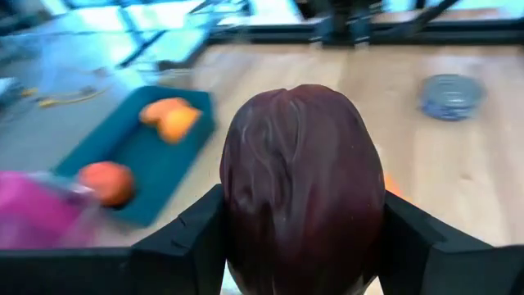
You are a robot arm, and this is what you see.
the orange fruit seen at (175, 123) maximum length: 7.3 cm
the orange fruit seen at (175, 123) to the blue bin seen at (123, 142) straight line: 15.3 cm
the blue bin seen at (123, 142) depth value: 52.7 cm
